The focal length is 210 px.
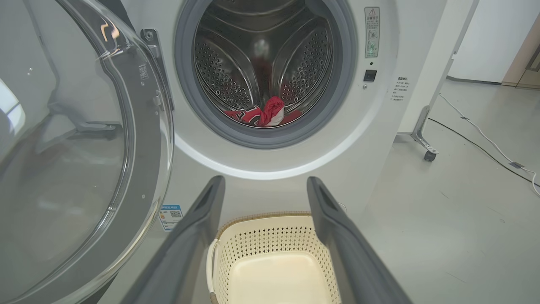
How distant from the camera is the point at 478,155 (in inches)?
40.39

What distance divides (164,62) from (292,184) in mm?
357

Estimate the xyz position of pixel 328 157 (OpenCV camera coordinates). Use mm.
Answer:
(129, 20, 458)

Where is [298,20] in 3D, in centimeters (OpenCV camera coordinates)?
(7.7, -34.2, 53.9)

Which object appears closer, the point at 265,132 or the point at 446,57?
the point at 265,132

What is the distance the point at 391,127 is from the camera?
0.419 m

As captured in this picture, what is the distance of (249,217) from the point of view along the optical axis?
1.543 feet

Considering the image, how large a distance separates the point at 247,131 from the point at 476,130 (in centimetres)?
168.3

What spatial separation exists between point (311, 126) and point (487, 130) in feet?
5.404

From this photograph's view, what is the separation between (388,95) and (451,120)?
1500mm

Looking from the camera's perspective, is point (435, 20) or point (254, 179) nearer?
point (435, 20)

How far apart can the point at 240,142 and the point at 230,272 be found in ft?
1.005

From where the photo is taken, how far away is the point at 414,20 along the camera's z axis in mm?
313

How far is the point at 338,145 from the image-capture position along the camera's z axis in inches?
17.80

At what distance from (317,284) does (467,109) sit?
1983 millimetres

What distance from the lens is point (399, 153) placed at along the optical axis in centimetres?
100.9

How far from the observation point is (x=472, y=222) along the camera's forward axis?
0.670 m

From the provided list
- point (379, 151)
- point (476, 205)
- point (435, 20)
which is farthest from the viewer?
point (476, 205)

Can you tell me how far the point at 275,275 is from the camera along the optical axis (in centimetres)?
48.9

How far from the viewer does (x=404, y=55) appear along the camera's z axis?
1.121ft

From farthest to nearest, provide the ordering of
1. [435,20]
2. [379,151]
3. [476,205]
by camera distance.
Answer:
[476,205], [379,151], [435,20]

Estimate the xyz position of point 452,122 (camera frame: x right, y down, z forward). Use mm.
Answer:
(1281, -188, 1401)

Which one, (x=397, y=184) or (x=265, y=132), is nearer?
(x=265, y=132)
